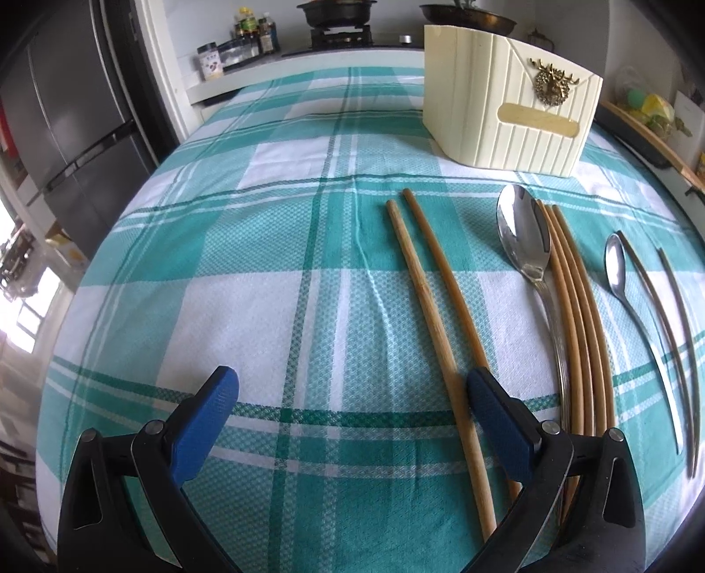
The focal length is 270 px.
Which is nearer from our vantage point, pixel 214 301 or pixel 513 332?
pixel 513 332

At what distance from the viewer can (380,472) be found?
0.09m

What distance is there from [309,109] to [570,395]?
419mm

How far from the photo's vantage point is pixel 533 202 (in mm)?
141

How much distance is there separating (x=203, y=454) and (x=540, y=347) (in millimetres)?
158

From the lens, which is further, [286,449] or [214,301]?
[214,301]

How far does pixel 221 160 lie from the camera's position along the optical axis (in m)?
0.25

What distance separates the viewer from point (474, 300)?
0.13 m

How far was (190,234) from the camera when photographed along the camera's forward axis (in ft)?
0.60

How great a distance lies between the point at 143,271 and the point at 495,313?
24.4cm

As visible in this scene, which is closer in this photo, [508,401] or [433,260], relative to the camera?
[508,401]

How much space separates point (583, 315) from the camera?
0.12 metres

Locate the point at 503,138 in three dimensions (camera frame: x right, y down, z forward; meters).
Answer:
(0.129, -0.129, 0.177)

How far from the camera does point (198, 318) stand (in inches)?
5.50

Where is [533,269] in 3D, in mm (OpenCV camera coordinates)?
(110, -13, 137)

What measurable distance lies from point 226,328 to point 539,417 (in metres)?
0.17

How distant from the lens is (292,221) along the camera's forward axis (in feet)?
0.58

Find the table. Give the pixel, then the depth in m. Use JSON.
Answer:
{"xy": [247, 309], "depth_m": 0.141}
